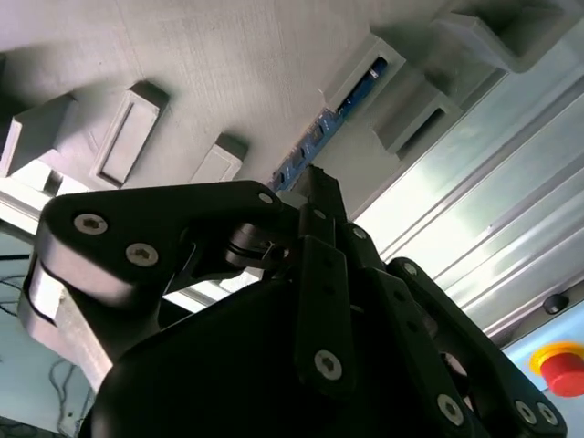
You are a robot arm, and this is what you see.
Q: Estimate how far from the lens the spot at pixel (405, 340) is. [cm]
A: The camera is 8.1 cm from the spot at pixel (405, 340).
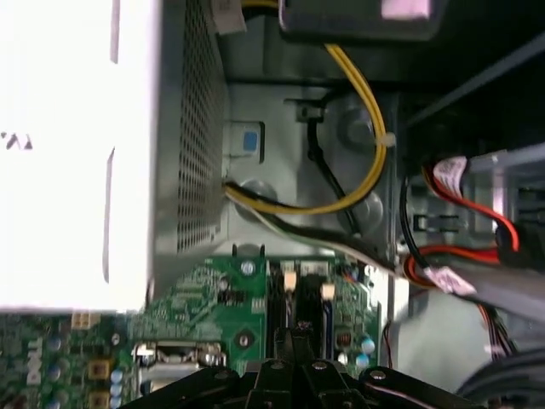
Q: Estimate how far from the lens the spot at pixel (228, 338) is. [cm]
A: The camera is 20.0 cm from the spot at pixel (228, 338).
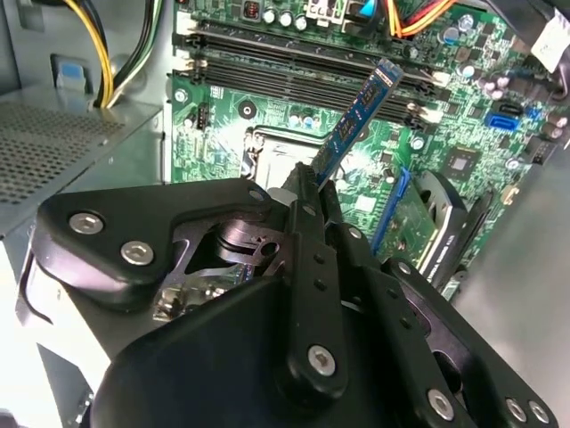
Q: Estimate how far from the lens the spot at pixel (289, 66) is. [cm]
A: The camera is 21.1 cm from the spot at pixel (289, 66).
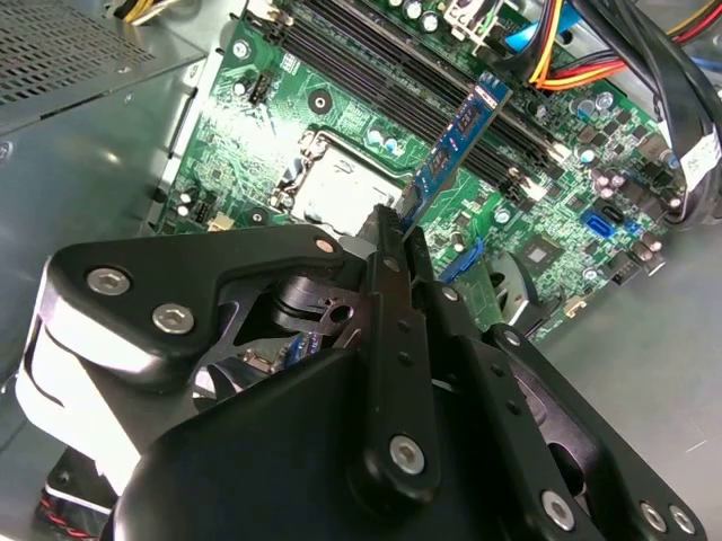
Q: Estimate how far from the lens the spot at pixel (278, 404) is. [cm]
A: The camera is 7.2 cm from the spot at pixel (278, 404).
